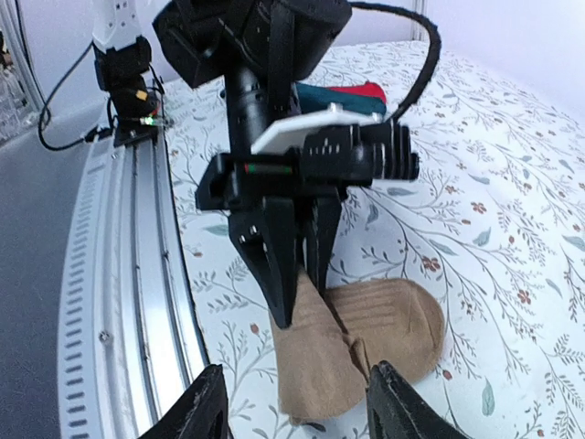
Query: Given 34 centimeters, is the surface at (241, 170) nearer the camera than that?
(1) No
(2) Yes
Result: 2
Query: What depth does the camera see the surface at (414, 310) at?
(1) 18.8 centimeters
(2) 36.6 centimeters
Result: 1
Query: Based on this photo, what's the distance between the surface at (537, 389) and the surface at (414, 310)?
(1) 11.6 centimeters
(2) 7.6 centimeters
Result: 1
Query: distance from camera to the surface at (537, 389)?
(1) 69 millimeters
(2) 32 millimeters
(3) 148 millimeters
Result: 3
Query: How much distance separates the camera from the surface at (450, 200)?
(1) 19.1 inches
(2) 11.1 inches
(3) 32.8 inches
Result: 2
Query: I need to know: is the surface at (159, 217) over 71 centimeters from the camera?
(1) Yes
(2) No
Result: 2
